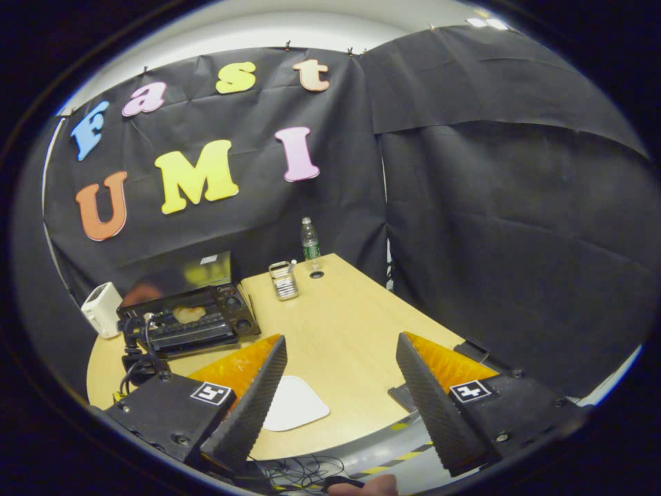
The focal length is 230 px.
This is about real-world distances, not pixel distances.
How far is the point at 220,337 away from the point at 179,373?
167 mm

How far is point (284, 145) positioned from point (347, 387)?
41.37 inches

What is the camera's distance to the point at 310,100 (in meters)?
0.914

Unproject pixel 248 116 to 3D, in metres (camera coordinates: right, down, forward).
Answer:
(-0.389, -0.706, 0.815)

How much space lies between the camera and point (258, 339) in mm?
493

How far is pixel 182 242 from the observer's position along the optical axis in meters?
0.806

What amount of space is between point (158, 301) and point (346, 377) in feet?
1.452

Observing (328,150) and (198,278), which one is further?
(328,150)

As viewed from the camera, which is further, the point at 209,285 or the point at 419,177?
the point at 419,177

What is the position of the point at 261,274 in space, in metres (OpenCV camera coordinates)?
(-0.272, 0.118, 0.842)

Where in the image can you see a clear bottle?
(310, 246)

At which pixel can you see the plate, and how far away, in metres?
(295, 405), 0.298 metres

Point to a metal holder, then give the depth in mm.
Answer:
(284, 280), 688 mm

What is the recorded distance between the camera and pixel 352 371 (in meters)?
0.373

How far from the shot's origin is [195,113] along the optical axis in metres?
0.689

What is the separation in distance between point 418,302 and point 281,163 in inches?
43.07

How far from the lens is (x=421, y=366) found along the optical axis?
3.57 inches

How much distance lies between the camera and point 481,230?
0.732m

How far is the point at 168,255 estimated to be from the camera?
78.0 cm
